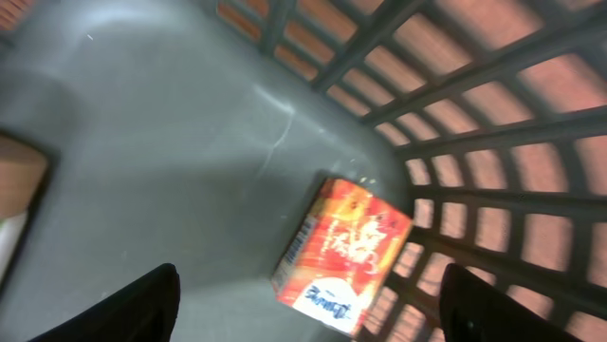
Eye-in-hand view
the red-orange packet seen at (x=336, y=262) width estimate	0.055 m
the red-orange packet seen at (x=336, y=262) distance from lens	0.170 m
